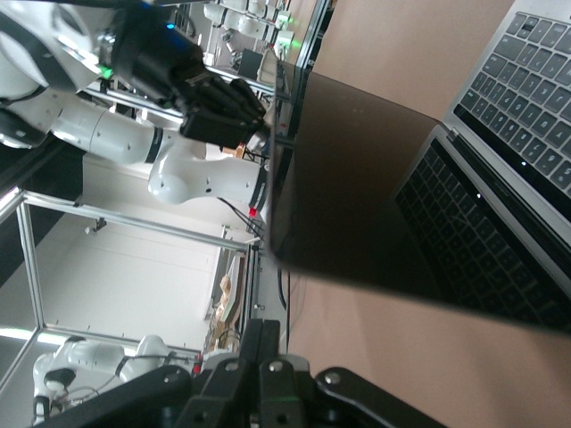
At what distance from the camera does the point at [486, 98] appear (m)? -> 0.341 m.
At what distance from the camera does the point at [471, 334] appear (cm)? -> 28.8 cm.
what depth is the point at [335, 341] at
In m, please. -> 0.536 m.
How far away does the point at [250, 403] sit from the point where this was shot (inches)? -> 4.5 in.
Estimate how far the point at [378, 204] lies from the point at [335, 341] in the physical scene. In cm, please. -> 39.2 cm.
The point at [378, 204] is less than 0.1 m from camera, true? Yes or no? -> No.
